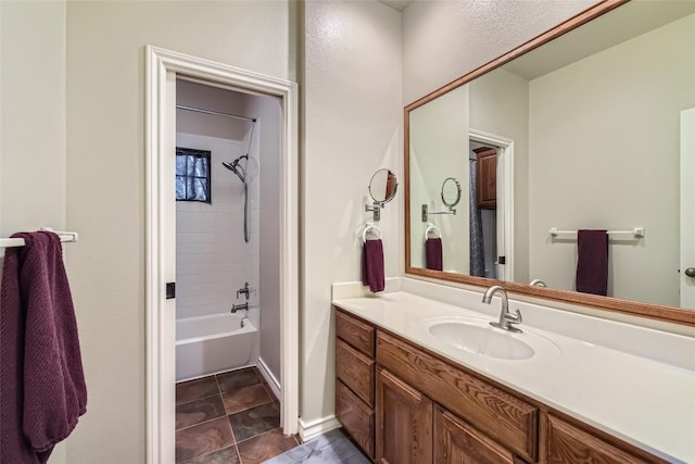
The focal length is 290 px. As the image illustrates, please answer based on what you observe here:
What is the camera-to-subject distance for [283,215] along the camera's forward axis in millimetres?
1729

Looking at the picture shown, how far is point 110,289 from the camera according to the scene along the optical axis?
4.35 ft

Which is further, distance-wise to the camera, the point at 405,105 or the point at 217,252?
the point at 217,252

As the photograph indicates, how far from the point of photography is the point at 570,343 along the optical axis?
1.10m

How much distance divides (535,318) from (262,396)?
6.28ft

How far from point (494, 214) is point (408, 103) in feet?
3.23

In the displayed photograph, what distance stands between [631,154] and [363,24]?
1.65 m

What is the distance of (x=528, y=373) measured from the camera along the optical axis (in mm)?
851

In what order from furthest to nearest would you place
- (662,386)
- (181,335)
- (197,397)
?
1. (181,335)
2. (197,397)
3. (662,386)

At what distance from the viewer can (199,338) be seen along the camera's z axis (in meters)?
2.44

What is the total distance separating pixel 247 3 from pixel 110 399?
2.12m

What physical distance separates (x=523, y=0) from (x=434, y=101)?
610mm

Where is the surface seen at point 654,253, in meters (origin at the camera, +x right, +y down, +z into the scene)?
(1.08, 0.08, 1.02)

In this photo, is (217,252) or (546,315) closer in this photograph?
(546,315)

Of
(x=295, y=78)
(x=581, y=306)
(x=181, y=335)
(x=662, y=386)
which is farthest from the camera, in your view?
(x=181, y=335)

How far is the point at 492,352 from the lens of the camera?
1.28 meters

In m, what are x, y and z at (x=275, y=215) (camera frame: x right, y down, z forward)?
(-0.56, -0.13, 2.26)

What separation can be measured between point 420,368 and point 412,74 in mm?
1825

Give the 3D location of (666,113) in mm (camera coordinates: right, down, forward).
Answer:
(1090, -405, 986)

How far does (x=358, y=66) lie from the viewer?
1.88m

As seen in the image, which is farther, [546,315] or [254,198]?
[254,198]

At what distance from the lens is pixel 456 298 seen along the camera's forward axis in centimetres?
165

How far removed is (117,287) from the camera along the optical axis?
134 centimetres
